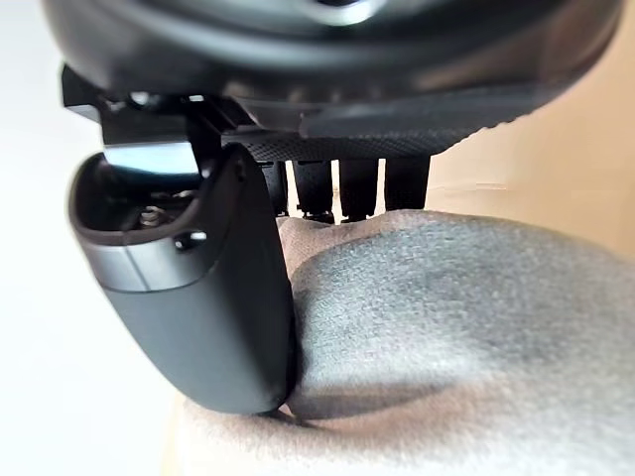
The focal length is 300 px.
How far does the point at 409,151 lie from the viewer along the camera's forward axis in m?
0.091

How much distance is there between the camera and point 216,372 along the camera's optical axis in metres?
0.065

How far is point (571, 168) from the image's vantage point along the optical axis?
31.5 centimetres

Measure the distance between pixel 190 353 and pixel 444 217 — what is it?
8.0cm

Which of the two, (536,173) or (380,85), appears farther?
(536,173)

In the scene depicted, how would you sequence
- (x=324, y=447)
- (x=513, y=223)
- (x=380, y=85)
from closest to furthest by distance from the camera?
(x=380, y=85) → (x=324, y=447) → (x=513, y=223)

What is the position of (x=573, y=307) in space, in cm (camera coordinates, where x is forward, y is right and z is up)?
(7.8, 6.5, -1.7)

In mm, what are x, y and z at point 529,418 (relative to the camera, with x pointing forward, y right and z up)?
(66, 46, -39)

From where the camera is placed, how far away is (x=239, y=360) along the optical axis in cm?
6.4

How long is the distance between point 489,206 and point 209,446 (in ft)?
1.377

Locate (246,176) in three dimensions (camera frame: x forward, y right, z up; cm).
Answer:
(6.2, -1.6, 1.4)

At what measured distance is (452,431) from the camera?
0.226 feet

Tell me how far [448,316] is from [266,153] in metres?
0.070

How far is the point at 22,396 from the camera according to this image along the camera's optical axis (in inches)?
21.06

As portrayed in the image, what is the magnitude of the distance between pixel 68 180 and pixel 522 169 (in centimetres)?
68.4

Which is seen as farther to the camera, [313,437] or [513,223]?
[513,223]

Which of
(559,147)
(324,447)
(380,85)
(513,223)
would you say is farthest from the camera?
(559,147)

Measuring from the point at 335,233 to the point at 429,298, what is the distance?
0.127 feet

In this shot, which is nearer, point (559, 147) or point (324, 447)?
point (324, 447)

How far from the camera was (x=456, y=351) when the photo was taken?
0.259 feet

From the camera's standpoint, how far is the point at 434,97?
52 mm

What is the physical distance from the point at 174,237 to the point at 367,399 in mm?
63

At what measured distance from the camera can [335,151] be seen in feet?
0.295
